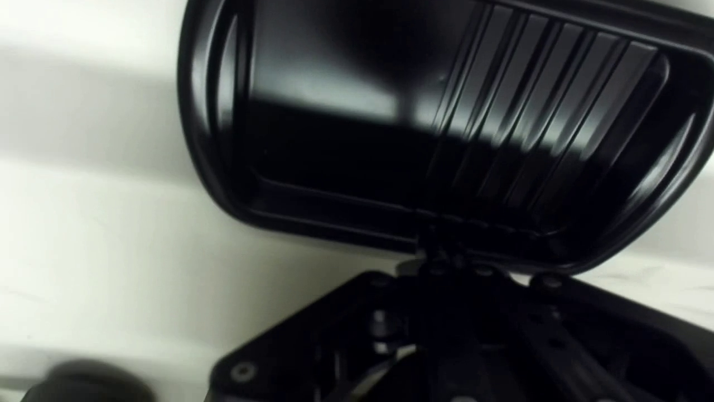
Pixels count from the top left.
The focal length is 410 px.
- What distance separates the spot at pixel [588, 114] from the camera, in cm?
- about 22.0 centimetres
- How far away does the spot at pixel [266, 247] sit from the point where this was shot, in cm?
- about 27.8 centimetres
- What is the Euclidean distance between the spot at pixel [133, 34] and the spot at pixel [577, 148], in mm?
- about 240 millimetres
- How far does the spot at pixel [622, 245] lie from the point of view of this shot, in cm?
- about 22.5 centimetres
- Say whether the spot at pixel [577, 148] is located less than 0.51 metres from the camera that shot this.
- yes
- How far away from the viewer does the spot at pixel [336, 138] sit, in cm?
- about 22.9 centimetres
